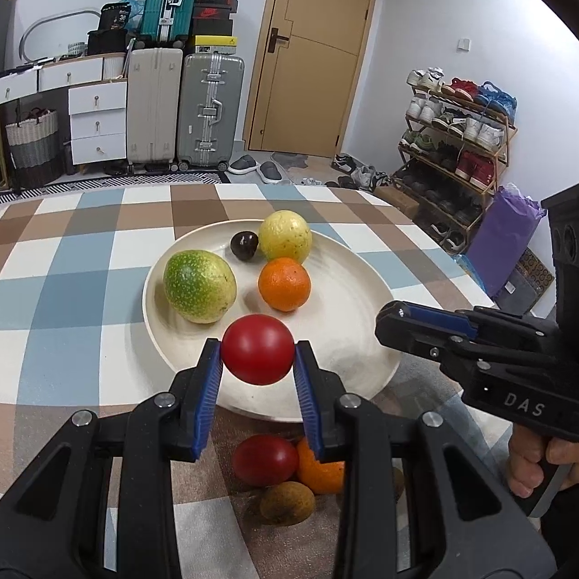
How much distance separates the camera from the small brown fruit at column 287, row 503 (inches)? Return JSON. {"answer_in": 4.4}
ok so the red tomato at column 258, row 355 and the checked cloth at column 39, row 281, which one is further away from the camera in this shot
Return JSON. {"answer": "checked cloth"}
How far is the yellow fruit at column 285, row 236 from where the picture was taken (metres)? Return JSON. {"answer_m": 0.268}
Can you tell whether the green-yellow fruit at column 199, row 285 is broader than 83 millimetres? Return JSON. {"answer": false}
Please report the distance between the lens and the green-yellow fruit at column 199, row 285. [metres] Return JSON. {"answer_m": 0.200}
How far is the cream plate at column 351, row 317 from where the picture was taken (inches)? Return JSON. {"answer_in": 10.2}
